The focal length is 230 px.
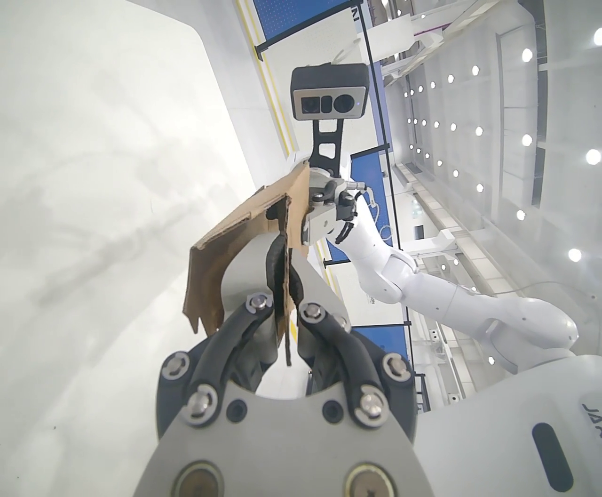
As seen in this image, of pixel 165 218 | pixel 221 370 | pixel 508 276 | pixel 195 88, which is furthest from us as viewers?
pixel 508 276

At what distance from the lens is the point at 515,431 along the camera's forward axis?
23.3 cm

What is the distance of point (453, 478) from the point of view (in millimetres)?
240

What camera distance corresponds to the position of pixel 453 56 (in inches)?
168.31

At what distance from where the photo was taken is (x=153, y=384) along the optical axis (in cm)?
28.2

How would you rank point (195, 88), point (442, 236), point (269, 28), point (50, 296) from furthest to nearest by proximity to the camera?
point (442, 236)
point (269, 28)
point (195, 88)
point (50, 296)

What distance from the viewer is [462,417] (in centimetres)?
30.0

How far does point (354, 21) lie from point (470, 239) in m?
4.995

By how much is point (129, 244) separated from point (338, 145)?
28.7 cm

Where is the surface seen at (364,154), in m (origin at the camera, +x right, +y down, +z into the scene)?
(0.930, -1.187, 2.693)

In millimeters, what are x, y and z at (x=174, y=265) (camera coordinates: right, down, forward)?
(-174, 20, 342)

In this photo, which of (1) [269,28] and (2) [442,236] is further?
(2) [442,236]

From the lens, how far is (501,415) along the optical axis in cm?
25.9

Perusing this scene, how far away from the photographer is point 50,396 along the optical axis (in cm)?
18.2

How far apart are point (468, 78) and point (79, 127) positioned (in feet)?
20.789

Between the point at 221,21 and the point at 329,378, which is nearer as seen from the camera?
the point at 329,378

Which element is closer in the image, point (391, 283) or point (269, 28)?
point (391, 283)

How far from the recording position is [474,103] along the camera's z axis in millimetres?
4151

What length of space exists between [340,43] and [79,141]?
9.709 feet

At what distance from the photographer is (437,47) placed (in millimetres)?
4306

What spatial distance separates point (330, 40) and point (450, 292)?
291.8 centimetres

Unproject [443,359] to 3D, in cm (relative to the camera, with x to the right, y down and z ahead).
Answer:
(326.2, 222.7, 454.5)

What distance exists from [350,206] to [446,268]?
662.0 cm
